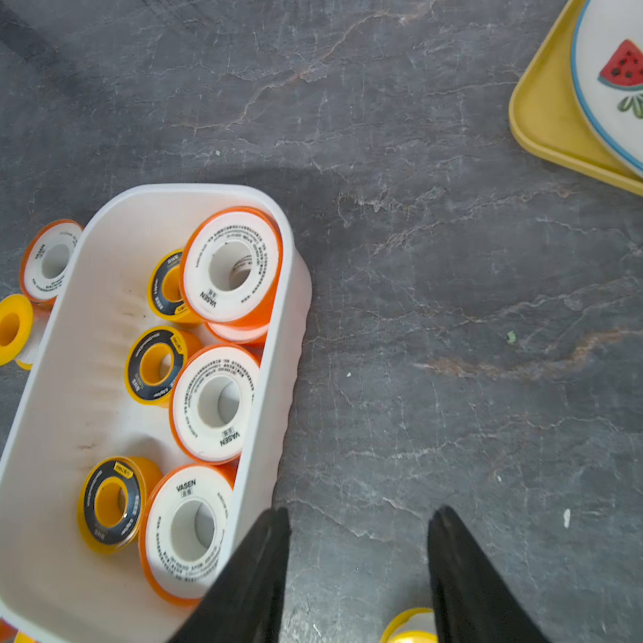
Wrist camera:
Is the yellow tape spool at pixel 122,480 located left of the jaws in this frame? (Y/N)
Y.
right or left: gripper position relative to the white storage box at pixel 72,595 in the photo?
Right.
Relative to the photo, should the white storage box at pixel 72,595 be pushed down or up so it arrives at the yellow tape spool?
Up.
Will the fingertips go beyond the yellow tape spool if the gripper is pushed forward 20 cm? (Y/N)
Y.
